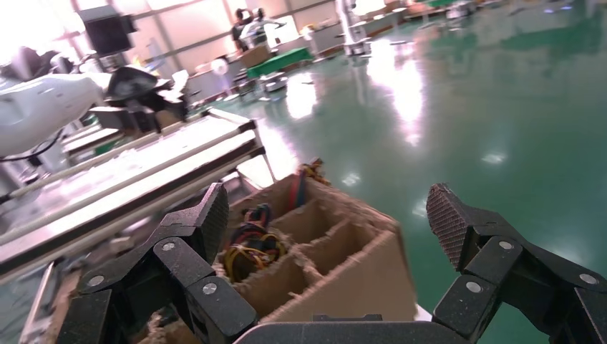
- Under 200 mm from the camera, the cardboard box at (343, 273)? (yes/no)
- No
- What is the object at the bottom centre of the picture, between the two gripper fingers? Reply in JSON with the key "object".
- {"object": "cardboard box with dividers"}
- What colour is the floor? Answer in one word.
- Green
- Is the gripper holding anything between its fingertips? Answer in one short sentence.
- No, the gripper isn't holding anything.
